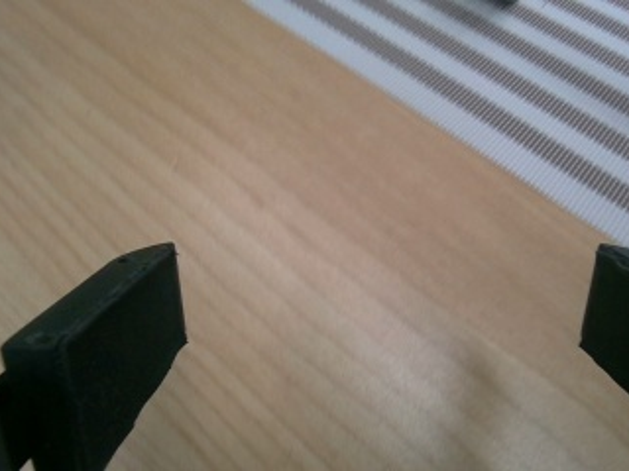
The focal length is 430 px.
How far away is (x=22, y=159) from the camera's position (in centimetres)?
16.2

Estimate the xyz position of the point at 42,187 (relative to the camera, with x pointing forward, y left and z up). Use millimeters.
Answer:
(156, 95, 17)

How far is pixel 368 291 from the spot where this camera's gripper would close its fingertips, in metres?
0.027

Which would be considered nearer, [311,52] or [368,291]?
[368,291]

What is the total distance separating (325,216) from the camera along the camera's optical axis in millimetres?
149

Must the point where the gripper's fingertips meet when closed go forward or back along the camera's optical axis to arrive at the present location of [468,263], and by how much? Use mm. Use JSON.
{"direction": "forward", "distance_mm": 28}

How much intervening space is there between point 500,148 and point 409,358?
0.295ft

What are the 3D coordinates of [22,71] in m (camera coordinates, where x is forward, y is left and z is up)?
(0.182, 0.119, 0.067)

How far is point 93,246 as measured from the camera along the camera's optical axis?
5.71 inches

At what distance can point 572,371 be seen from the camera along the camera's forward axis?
12.3cm

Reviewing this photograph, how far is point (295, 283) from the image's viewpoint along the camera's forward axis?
0.138 m

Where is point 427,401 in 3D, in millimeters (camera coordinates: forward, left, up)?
(121, -33, -48)

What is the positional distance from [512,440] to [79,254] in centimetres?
14.4

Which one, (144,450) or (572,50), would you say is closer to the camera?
(144,450)

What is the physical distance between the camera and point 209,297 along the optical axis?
0.447 feet

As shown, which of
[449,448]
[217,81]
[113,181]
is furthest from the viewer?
[217,81]

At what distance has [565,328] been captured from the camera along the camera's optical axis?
0.129 m

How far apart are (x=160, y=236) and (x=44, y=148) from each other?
6.1 cm

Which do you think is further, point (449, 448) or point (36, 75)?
point (36, 75)

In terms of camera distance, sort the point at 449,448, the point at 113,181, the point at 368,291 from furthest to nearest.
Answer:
the point at 113,181 > the point at 368,291 > the point at 449,448

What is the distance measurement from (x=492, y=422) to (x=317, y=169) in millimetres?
100

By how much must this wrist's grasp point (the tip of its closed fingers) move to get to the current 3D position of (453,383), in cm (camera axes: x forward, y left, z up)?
(1.1, -2.4, -3.7)

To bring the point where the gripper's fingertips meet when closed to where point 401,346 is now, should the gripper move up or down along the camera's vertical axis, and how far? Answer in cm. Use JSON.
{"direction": "down", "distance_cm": 2.7}

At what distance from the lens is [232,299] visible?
136mm

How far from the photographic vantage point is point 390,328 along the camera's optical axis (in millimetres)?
131

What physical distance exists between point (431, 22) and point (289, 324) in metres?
0.154

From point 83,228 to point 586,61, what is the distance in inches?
8.51
